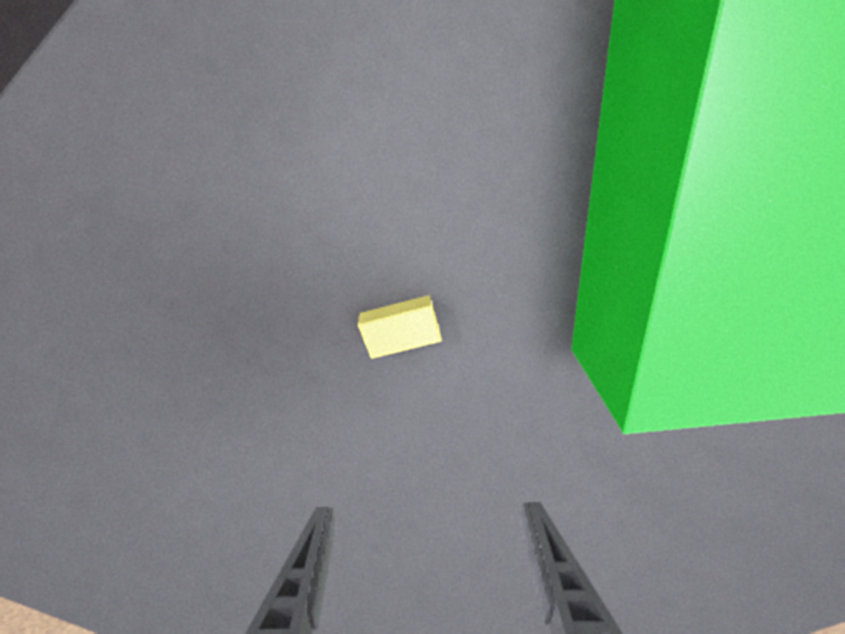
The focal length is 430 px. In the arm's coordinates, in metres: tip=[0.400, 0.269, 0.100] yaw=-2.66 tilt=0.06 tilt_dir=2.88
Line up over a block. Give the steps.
Block: at (400, 327)
Going straight down, the gripper lands at: (413, 324)
Gap right in the picture ≈ -0.008 m
Gap up in the picture ≈ -0.002 m
Picture right, in the arm's axes = (cos(yaw), sin(yaw)) = (cos(-2.66), sin(-2.66)) = (-0.886, -0.463)
Picture up, in the arm's axes = (-sin(yaw), cos(yaw)) = (0.463, -0.886)
Move = gap right × picture right + gap up × picture up = -0.008 × (-0.886, -0.463) + (-0.002) × (0.463, -0.886) = (0.006, 0.005) m
Goal = tip + move = (0.400, 0.269) + (0.006, 0.005) = (0.406, 0.274) m
Length of the move = √(0.006² + 0.005²) = 0.008 m
Already lined up (within 0.02 m)? 0.008 < 0.02, so yes
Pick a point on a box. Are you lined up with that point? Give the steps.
Box: at (717, 215)
Going straight down, the gripper lands at: (413, 324)
Gap right in the picture ≈ 0.111 m
Gap up in the picture ≈ 0.076 m
Picture right, in the arm's axes = (cos(yaw), sin(yaw)) = (cos(-2.66), sin(-2.66)) = (-0.886, -0.463)
Picture up, in the arm's axes = (-sin(yaw), cos(yaw)) = (0.463, -0.886)
Move = gap right × picture right + gap up × picture up = 0.111 × (-0.886, -0.463) + 0.076 × (0.463, -0.886) = (-0.063, -0.119) m
Goal = tip + move = (0.400, 0.269) + (-0.063, -0.119) = (0.337, 0.150) m
Length of the move = √((-0.063)² + (-0.119)²) = 0.135 m
Lined up (within 0.02 m)? 0.135 ≥ 0.02, so no
